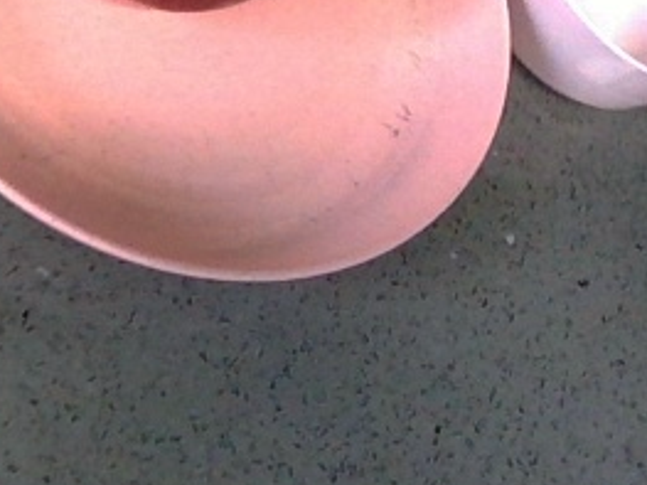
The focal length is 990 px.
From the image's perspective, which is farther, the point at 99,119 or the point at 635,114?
the point at 635,114

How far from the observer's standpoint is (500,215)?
1.142 ft

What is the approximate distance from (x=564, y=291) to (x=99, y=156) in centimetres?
16.8

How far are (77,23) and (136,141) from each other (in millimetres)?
41

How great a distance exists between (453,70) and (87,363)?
162 mm

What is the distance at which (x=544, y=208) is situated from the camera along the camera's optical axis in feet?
1.182

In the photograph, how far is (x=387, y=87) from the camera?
0.337 m

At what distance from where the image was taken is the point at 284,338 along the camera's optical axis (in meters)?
0.290

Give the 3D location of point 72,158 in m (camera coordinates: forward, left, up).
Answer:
(0.272, 0.071, 0.024)

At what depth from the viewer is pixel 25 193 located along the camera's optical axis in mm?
243

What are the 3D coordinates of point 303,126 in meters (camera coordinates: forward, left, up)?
(0.316, 0.007, 0.037)

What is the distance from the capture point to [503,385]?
0.325 meters

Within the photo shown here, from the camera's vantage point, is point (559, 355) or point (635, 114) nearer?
point (559, 355)

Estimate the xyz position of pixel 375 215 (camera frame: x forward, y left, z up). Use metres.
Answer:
(0.300, -0.015, 0.009)

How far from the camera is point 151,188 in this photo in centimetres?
28.2

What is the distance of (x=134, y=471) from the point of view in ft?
0.838

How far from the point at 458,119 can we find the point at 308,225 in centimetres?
6.7

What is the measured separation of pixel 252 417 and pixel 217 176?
0.233 ft

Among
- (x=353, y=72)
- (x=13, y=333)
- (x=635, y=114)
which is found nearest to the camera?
(x=13, y=333)

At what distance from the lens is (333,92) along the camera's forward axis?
0.326 m

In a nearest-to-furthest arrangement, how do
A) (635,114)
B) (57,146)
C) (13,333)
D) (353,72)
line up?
(13,333) → (57,146) → (353,72) → (635,114)

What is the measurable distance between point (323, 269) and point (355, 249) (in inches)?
0.73
